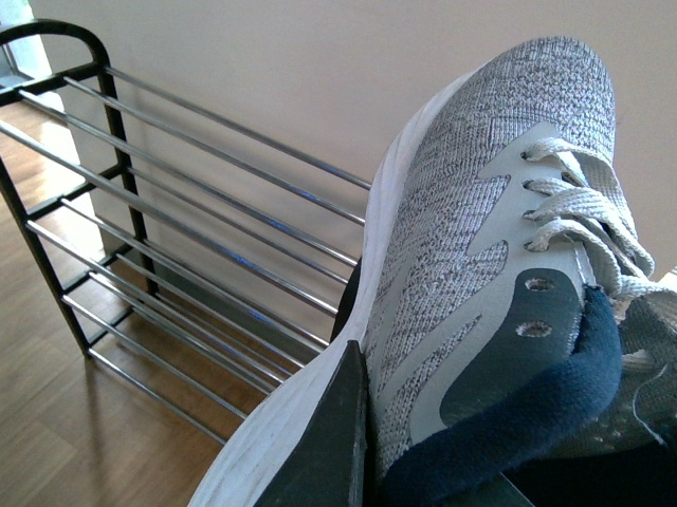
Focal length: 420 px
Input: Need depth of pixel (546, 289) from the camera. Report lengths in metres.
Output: About 0.079 metres.
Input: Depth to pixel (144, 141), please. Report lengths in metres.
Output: About 0.623 metres.
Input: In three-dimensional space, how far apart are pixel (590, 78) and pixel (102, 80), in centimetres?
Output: About 59.3 centimetres.
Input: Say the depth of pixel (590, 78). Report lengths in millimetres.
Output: About 136 millimetres.
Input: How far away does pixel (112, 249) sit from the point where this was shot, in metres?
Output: About 0.891 metres.
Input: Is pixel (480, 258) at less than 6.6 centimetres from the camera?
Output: No.
